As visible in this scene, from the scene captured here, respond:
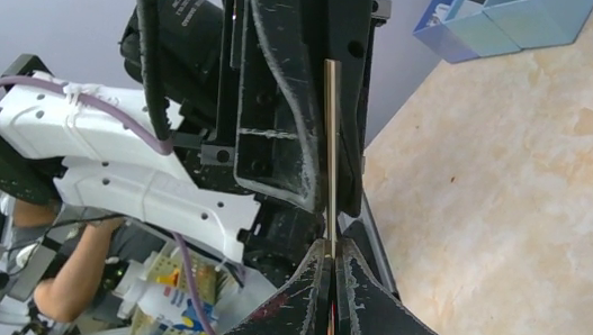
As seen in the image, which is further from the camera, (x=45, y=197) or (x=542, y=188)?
(x=45, y=197)

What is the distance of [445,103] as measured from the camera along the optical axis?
619mm

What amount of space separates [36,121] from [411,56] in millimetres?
522

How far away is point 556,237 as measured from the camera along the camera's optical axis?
358mm

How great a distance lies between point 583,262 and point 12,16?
73.3 cm

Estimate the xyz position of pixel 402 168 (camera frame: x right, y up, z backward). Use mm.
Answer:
(140, -1, -627)

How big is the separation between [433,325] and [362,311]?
1.221 ft

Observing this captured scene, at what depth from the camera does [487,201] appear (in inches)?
17.64

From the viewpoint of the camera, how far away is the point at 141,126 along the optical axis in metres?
0.388

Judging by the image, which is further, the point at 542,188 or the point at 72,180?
the point at 72,180

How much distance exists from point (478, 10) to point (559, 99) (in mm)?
137

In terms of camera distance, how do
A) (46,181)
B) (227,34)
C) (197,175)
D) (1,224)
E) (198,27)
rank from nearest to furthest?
(227,34), (198,27), (197,175), (46,181), (1,224)

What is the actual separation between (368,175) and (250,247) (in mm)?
273

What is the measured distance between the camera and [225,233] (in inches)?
19.06

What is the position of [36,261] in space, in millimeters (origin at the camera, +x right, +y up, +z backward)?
(-438, -161, -870)

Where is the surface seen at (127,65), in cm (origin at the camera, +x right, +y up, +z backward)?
(-10.8, 6.6, -33.0)

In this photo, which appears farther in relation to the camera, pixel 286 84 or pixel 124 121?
pixel 124 121

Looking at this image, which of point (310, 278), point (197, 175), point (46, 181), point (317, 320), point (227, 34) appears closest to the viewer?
point (317, 320)

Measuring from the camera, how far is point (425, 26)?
0.645 metres

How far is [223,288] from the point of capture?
962mm

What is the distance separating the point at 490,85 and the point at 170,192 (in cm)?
37.3

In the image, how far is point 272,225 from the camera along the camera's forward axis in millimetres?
489

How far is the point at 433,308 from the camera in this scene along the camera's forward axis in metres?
0.435
